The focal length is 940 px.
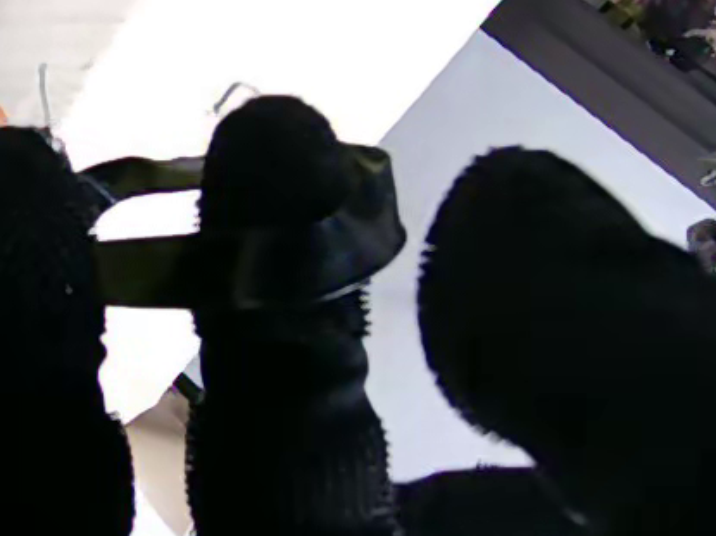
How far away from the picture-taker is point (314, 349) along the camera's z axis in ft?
0.349

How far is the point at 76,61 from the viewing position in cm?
25.3

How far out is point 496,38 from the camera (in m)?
1.039

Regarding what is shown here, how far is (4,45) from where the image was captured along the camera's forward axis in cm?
21.4

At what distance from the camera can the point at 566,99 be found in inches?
41.06

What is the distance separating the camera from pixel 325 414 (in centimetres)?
10.6

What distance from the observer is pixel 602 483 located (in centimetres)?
7.3

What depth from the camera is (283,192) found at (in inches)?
3.99

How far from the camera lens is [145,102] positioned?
31.9 cm
